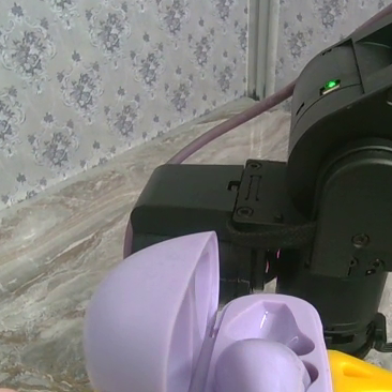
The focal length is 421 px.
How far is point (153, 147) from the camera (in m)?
0.653
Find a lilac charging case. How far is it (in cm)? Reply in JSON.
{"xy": [148, 342], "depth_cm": 5.4}
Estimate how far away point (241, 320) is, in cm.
7.4
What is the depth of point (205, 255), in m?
0.071
